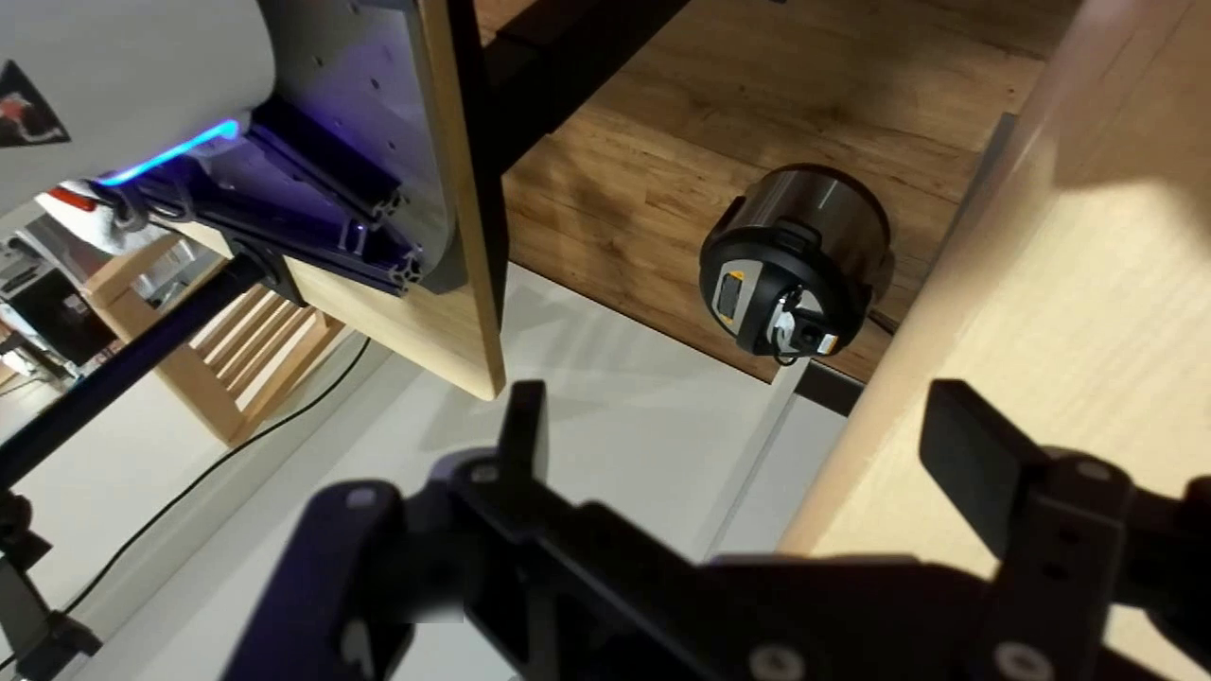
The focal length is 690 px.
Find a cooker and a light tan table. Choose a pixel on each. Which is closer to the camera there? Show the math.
Cooker: at (794, 264), depth ≈ 112.0 cm
Light tan table: at (1116, 359), depth ≈ 30.7 cm
Compare the depths: 30.7 < 112.0
Closer: light tan table
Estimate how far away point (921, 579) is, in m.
0.09
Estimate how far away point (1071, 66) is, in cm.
24.0
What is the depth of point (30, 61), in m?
0.27
